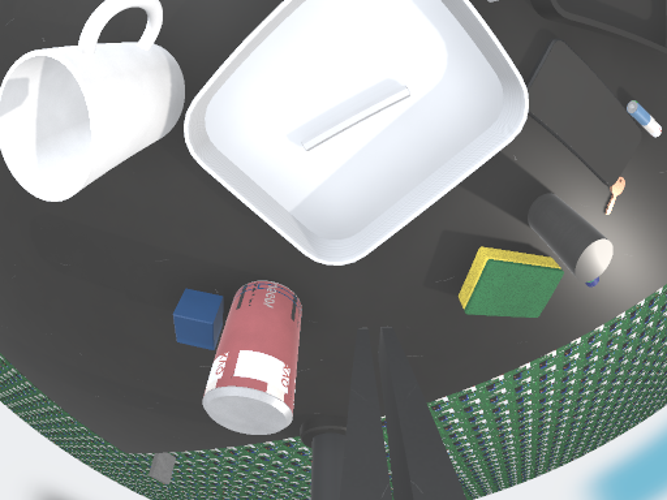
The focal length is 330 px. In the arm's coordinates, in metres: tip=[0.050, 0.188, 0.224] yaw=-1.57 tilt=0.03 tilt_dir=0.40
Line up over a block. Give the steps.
Block: pixel (198, 319)
Spot straight below the gripper: (346, 154)
Gap right in the picture ≈ -0.132 m
Gap up in the picture ≈ -0.128 m
Picture right, in the arm's axes = (cos(yaw), sin(yaw)) = (cos(-1.57), sin(-1.57)) = (0.001, -1.000)
Picture up, in the arm's axes = (-sin(yaw), cos(yaw)) = (1.000, 0.001)
Move = gap right × picture right + gap up × picture up = -0.132 × (0.001, -1.000) + (-0.128) × (1.000, 0.001) = (-0.128, 0.132) m
New position = tip + move = (0.050, 0.188) + (-0.128, 0.132) = (-0.078, 0.320) m
Length of the move = √((-0.128)² + 0.132²) = 0.184 m
Lined up before the move (within 0.02 m)? 0.184 ≥ 0.02, so no
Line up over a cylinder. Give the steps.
Cylinder: pixel (571, 237)
Spot straight below the gripper: (346, 154)
Gap right in the picture ≈ 0.165 m
Gap up in the picture ≈ -0.039 m
Picture right, in the arm's axes = (cos(yaw), sin(yaw)) = (cos(-1.57), sin(-1.57)) = (0.001, -1.000)
Picture up, in the arm's axes = (-sin(yaw), cos(yaw)) = (1.000, 0.001)
Move = gap right × picture right + gap up × picture up = 0.165 × (0.001, -1.000) + (-0.039) × (1.000, 0.001) = (-0.039, -0.165) m
New position = tip + move = (0.050, 0.188) + (-0.039, -0.165) = (0.011, 0.023) m
Length of the move = √((-0.039)² + (-0.165)²) = 0.170 m
Lined up before the move (within 0.02 m)? 0.170 ≥ 0.02, so no
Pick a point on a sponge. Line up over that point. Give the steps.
Sponge: pixel (510, 284)
Spot straight below the gripper: (346, 154)
Gap right in the picture ≈ 0.146 m
Gap up in the picture ≈ -0.108 m
Picture right, in the arm's axes = (cos(yaw), sin(yaw)) = (cos(-1.57), sin(-1.57)) = (0.001, -1.000)
Picture up, in the arm's axes = (-sin(yaw), cos(yaw)) = (1.000, 0.001)
Move = gap right × picture right + gap up × picture up = 0.146 × (0.001, -1.000) + (-0.108) × (1.000, 0.001) = (-0.108, -0.146) m
New position = tip + move = (0.050, 0.188) + (-0.108, -0.146) = (-0.058, 0.042) m
Length of the move = √((-0.108)² + (-0.146)²) = 0.182 m
Lined up before the move (within 0.02 m)? 0.182 ≥ 0.02, so no
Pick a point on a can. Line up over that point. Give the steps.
Can: pixel (257, 361)
Spot straight below the gripper: (346, 154)
Gap right in the picture ≈ -0.066 m
Gap up in the picture ≈ -0.112 m
Picture right, in the arm's axes = (cos(yaw), sin(yaw)) = (cos(-1.57), sin(-1.57)) = (0.001, -1.000)
Picture up, in the arm's axes = (-sin(yaw), cos(yaw)) = (1.000, 0.001)
Move = gap right × picture right + gap up × picture up = -0.066 × (0.001, -1.000) + (-0.112) × (1.000, 0.001) = (-0.112, 0.066) m
New position = tip + move = (0.050, 0.188) + (-0.112, 0.066) = (-0.062, 0.254) m
Length of the move = √((-0.112)² + 0.066²) = 0.130 m
Lined up before the move (within 0.02 m)? 0.130 ≥ 0.02, so no
